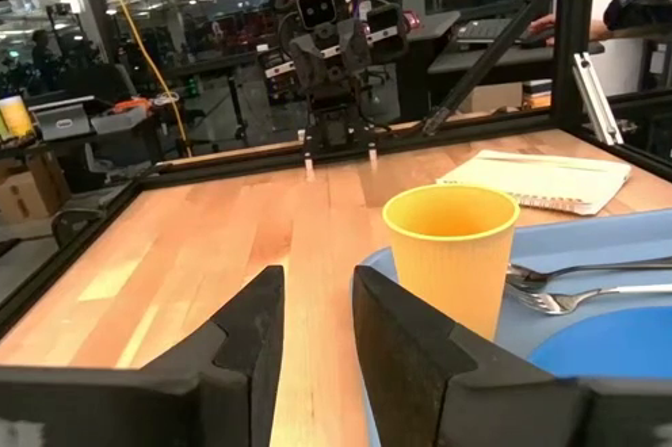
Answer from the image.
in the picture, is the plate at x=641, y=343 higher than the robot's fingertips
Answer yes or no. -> no
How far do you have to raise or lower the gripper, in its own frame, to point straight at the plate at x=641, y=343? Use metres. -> down 0.125 metres
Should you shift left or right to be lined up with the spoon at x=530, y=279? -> right
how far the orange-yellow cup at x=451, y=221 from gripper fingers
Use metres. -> 0.246 metres
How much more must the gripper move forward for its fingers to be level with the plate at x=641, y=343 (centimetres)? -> 14.1 centimetres
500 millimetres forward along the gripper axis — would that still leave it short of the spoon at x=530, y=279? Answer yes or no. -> no
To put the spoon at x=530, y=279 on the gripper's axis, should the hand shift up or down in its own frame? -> down
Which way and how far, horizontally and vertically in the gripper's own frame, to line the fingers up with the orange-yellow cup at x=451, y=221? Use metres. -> right 0.119 metres / down 0.065 metres
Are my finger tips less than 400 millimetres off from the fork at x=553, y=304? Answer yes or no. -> yes
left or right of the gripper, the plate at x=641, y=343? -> right
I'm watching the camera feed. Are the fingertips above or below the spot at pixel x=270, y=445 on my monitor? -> above
